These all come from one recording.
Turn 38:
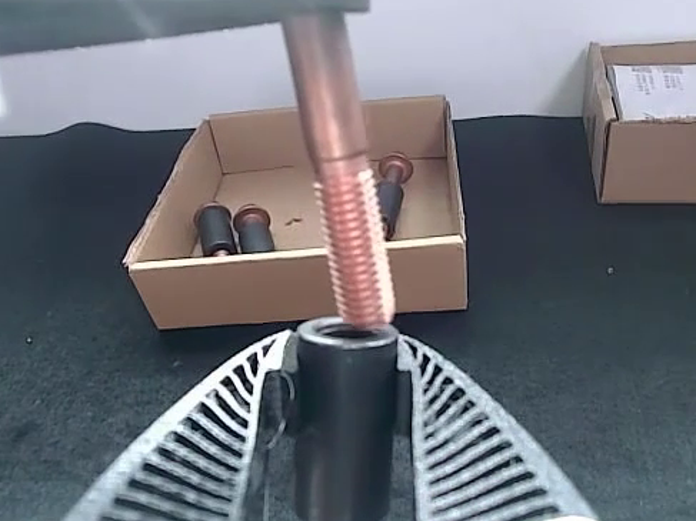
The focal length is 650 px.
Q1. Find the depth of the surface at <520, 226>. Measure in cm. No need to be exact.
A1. 34 cm

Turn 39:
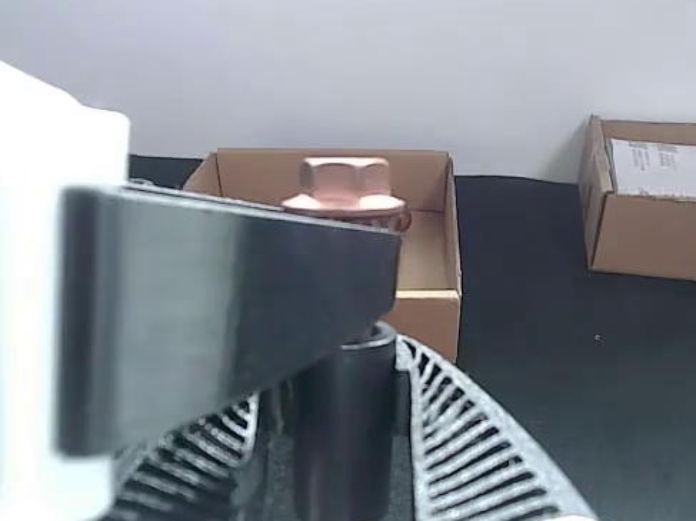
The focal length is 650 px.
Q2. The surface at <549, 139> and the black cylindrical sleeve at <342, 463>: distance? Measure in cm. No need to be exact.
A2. 38 cm

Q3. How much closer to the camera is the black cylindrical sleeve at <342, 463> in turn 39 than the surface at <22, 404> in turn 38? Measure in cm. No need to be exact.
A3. 18 cm

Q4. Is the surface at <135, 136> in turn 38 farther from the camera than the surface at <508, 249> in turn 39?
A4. yes

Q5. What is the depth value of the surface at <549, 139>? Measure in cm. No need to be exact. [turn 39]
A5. 45 cm

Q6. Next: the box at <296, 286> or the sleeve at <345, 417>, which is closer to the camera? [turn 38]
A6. the sleeve

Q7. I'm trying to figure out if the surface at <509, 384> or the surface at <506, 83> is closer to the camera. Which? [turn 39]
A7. the surface at <509, 384>

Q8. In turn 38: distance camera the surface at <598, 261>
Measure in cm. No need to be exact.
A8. 31 cm

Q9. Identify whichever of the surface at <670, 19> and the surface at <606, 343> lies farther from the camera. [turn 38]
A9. the surface at <670, 19>

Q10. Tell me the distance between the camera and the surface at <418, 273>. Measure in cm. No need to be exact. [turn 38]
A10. 27 cm

